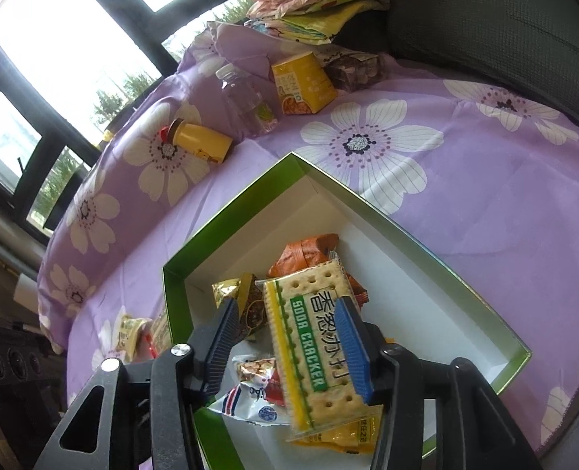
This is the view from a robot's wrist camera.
The straight-line distance between the surface at (370, 425) and the surface at (104, 340) is 20.7in.
The z-distance from the camera to the surface at (391, 81) is 15.1in.
Taking depth into account, the surface at (447, 94) and the surface at (324, 165) are 9.5in apart.
Given the surface at (370, 425) and the surface at (191, 114), the farther one from the lens is the surface at (191, 114).
